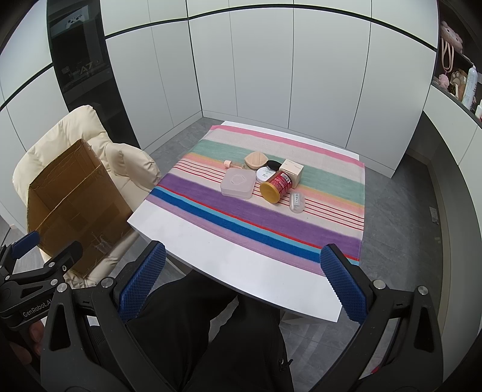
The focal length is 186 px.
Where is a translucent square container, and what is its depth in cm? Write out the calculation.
Position in the image: (237, 183)
Edge pixels: (222, 178), (253, 185)
Span in pixels = √((253 - 222)² + (185 - 178)²) = 32 px
Real span ≈ 8.4 cm
Distance = focal length × real span / span in pixels = 186 × 8.4 / 32 = 48.8 cm
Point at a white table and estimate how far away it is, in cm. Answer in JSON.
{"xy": [241, 259], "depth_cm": 36.1}
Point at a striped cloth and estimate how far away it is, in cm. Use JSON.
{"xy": [271, 223], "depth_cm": 41.3}
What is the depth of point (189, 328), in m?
0.260
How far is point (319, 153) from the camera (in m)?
0.570
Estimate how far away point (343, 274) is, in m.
0.075
